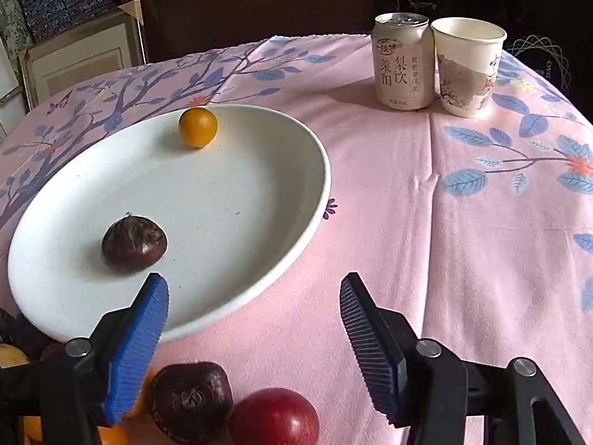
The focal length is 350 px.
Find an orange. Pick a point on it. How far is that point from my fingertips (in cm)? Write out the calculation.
Where the fingertips would meet: pixel (258, 288), depth ≈ 12.9 cm
Orange: pixel (197, 125), depth ≈ 31.4 cm
Ahead = object depth - fingertip depth = 31.4 - 12.9 = 18.5 cm
Right of the fingertips ≈ -5.4 cm
Down from the fingertips ≈ -9.7 cm
Distance = √(ahead² + right² + down²) = √(18.5² + (-5.4)² + (-9.7)²) = 21.6 cm
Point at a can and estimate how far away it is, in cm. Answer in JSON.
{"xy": [403, 38], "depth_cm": 27.8}
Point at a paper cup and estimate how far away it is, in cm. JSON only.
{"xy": [469, 45], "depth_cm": 23.7}
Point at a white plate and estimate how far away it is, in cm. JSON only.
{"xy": [239, 207], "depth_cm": 26.0}
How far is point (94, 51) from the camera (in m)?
1.151
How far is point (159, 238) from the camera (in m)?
0.226
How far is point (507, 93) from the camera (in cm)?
29.5
